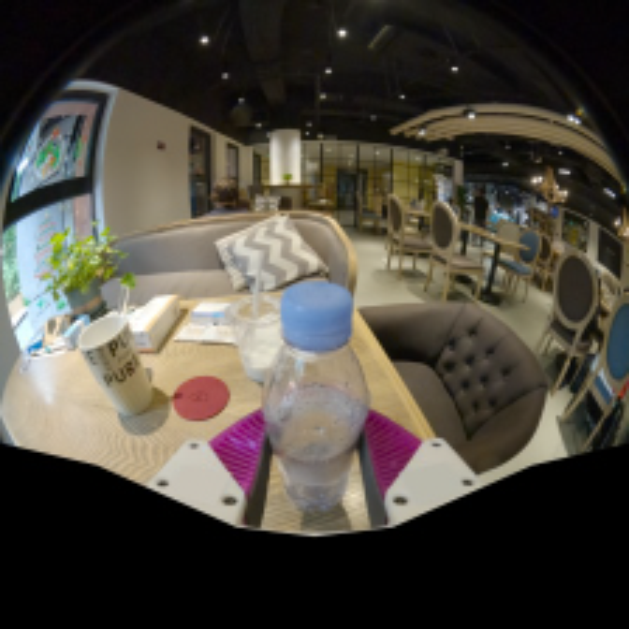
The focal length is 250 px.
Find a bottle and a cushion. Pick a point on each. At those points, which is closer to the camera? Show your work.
Bottle: at (315, 394), depth ~ 9.1 cm
Cushion: at (285, 256), depth ~ 122.7 cm
Compare the depths: 9.1 < 122.7
Closer: bottle
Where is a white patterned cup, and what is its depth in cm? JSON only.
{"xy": [108, 349], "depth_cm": 21.3}
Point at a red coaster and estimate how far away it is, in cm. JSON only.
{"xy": [197, 397], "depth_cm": 31.4}
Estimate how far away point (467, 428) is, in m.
0.519
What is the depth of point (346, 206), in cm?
587.7
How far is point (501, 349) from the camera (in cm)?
50.8
